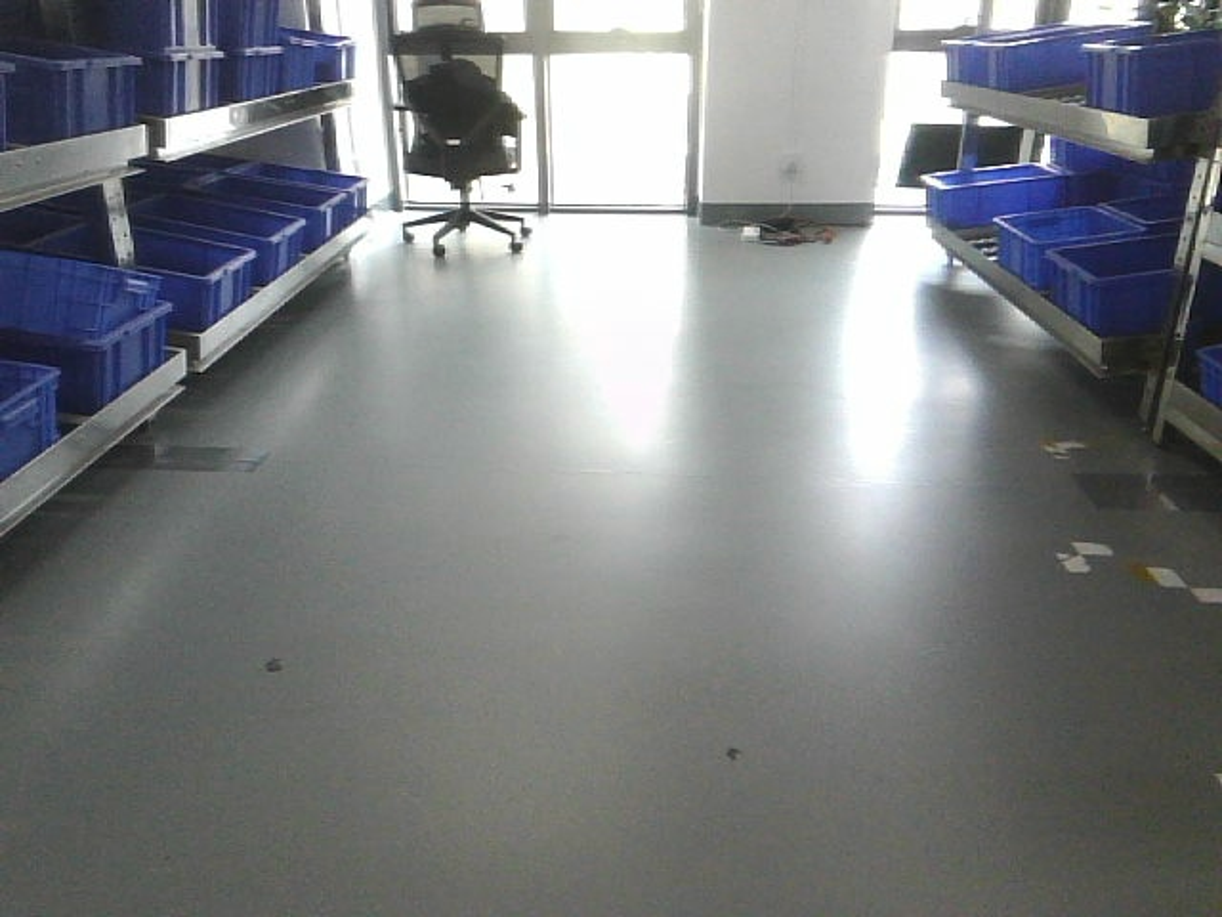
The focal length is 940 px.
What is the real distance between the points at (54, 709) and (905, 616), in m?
1.412
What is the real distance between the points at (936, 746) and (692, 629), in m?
0.450
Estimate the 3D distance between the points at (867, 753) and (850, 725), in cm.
5.8
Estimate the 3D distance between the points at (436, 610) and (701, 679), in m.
0.500
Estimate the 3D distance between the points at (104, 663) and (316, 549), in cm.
43.7
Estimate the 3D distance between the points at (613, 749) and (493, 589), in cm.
48.5
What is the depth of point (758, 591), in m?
1.759
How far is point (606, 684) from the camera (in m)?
1.522
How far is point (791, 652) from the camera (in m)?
1.593
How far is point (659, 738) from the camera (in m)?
1.391
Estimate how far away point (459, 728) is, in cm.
142.9
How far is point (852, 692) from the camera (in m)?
1.492
